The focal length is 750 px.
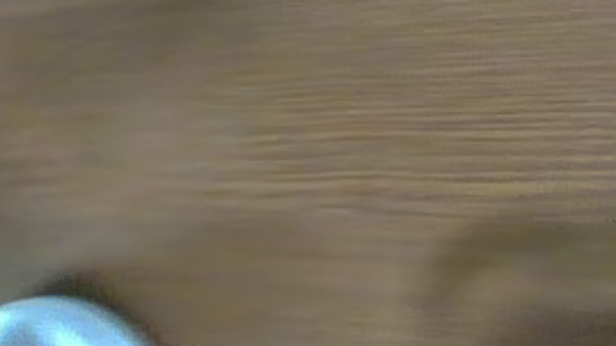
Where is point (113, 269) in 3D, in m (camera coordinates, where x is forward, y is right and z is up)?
(0.368, -0.095, -0.048)

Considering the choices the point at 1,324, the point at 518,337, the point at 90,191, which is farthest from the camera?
the point at 90,191

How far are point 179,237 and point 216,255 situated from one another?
2.2 cm

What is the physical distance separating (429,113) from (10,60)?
0.232 m

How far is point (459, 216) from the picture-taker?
0.991ft

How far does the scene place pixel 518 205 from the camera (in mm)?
293

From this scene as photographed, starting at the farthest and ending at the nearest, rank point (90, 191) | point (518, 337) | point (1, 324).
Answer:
point (90, 191) → point (1, 324) → point (518, 337)

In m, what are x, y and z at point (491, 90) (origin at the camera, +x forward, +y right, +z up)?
(0.302, 0.075, 0.033)

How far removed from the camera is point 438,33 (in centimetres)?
31.3

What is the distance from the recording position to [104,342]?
13.10 inches

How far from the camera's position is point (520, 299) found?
0.950 ft

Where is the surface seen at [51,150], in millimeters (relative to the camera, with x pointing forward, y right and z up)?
(390, -131, 11)

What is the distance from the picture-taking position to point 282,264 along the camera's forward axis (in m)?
0.332

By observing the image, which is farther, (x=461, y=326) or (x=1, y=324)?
(x=1, y=324)

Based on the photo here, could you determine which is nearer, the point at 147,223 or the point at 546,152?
the point at 546,152

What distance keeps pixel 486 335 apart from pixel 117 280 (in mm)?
180

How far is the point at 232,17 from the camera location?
35.3 cm

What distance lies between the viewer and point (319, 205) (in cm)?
32.7

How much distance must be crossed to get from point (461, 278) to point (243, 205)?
0.105m

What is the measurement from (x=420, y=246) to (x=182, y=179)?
0.120 m

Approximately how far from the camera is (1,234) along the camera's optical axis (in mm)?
398

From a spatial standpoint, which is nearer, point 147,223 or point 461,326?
point 461,326
